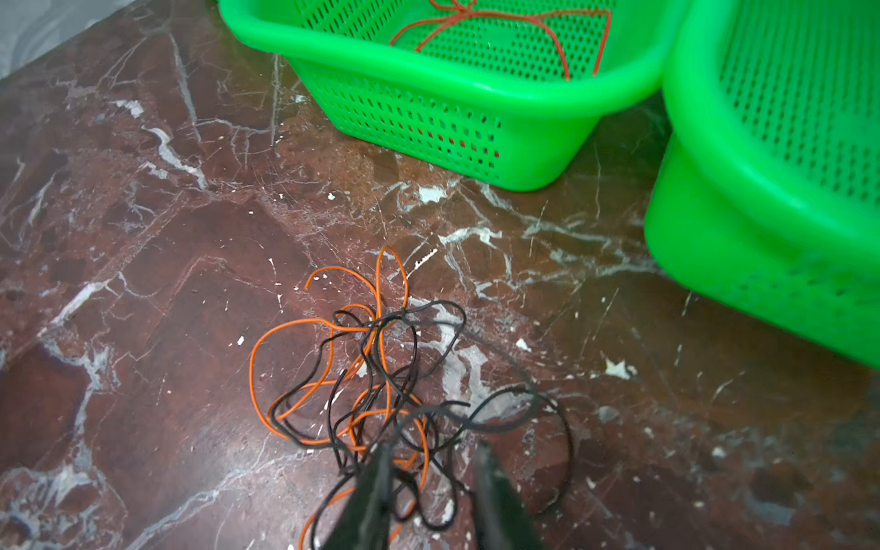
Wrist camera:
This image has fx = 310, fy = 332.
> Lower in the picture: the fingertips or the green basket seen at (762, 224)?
The fingertips.
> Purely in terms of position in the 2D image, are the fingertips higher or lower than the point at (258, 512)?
Higher.
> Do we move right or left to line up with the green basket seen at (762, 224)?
Right.
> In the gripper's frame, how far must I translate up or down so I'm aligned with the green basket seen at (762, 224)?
Up 60mm.
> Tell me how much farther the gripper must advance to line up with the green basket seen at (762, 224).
25mm.
